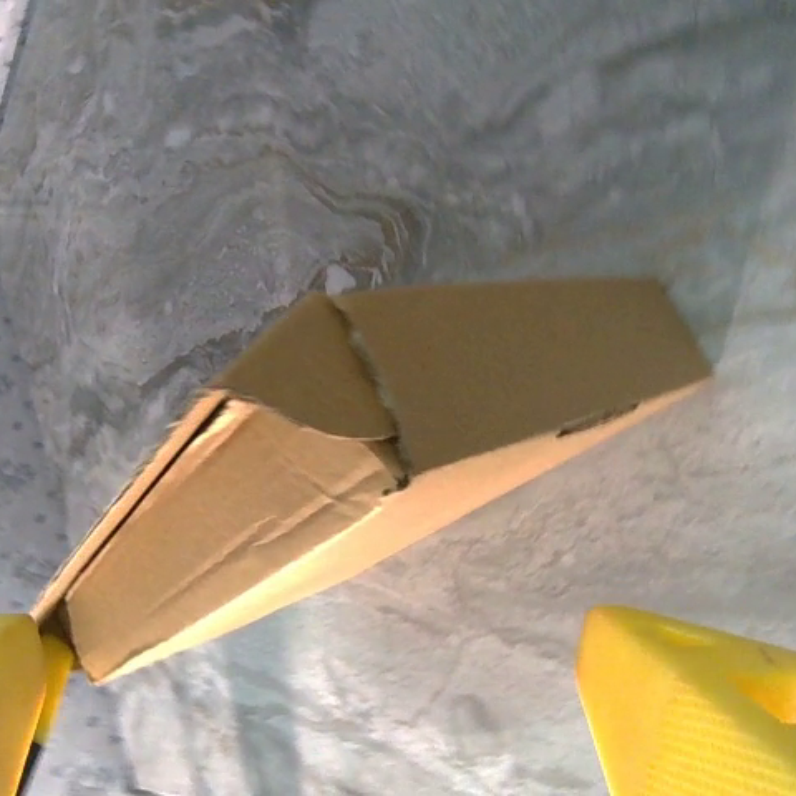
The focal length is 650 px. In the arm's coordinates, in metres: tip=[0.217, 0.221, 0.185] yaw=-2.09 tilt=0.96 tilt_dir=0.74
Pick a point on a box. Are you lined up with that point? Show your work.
Box: at (380, 413)
Going straight down, the gripper lands at: (761, 447)
Offset right in the picture ≈ -0.015 m
Offset up in the picture ≈ 0.027 m
Picture right, in the arm's axes = (cos(yaw), sin(yaw)) = (cos(-2.09), sin(-2.09)) = (-0.496, -0.868)
Picture up, in the arm's axes = (-sin(yaw), cos(yaw)) = (0.868, -0.496)
Move = offset right × picture right + offset up × picture up = -0.015 × (-0.496, -0.868) + 0.027 × (0.868, -0.496) = (0.031, 0.000) m
Goal = tip + move = (0.217, 0.221) + (0.031, 0.000) = (0.248, 0.221) m
Length of the move = √(0.031² + 0.000²) = 0.031 m
Lined up (within 0.02 m)? 0.031 ≥ 0.02, so no
